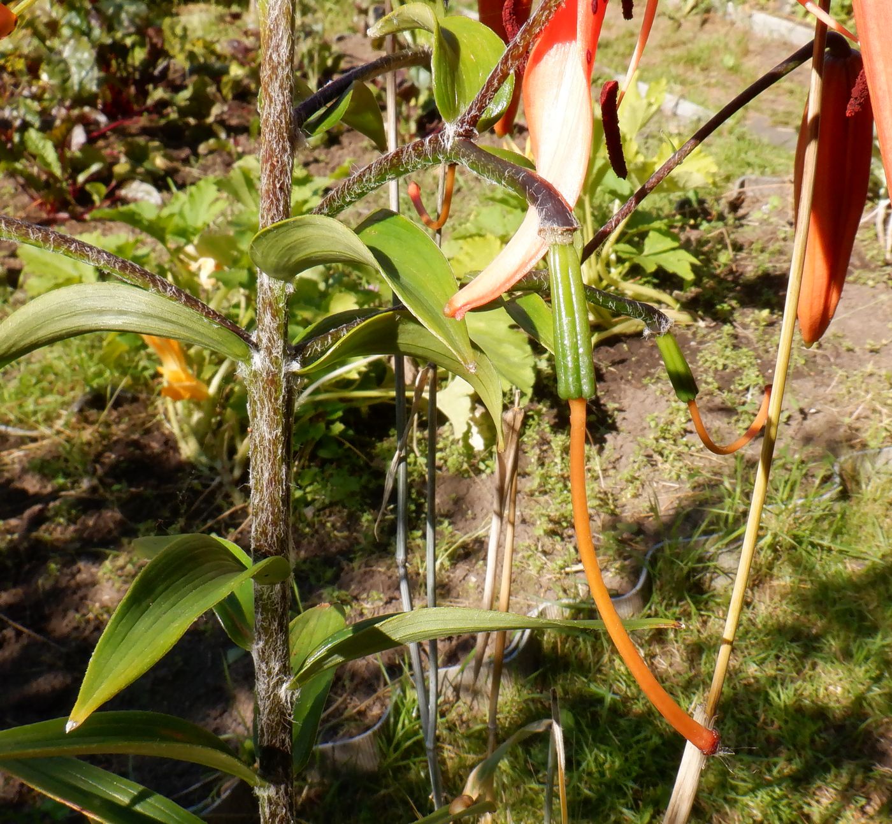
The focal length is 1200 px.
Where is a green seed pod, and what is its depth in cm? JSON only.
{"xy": [570, 324], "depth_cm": 16.6}
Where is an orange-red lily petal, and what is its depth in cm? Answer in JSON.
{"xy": [834, 192], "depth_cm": 22.0}
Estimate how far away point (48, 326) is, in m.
0.218
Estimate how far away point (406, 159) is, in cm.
20.4
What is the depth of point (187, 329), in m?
0.229
